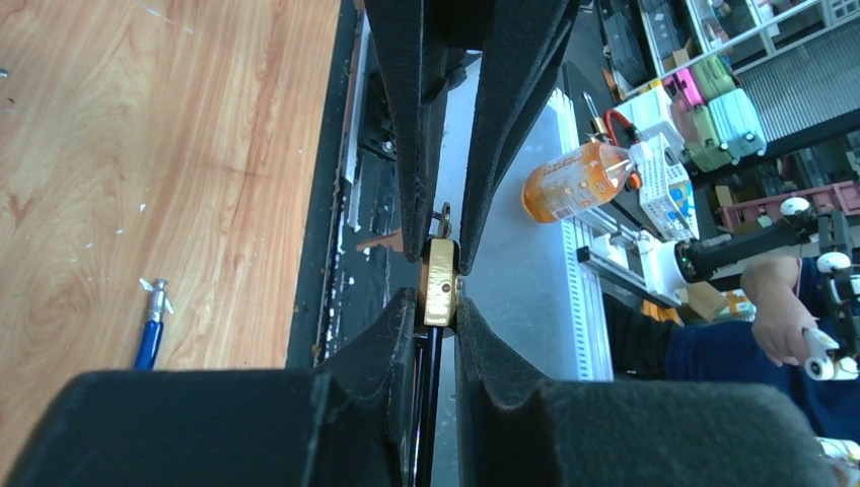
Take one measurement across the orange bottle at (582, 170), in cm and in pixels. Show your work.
Real span ≈ 9.4 cm
Endpoints: (573, 151), (600, 204)
Span in the image = √((600 − 573)² + (204 − 151)²) = 59 px
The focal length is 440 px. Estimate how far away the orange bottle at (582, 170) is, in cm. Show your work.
Depth = focal length × real span / span in the image = 440 × 9.4 / 59 = 70.1 cm
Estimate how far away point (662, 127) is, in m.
3.372
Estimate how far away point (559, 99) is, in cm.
101.5
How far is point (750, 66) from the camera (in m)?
3.723
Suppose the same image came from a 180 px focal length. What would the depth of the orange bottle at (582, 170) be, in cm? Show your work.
Depth = focal length × real span / span in the image = 180 × 9.4 / 59 = 28.7 cm
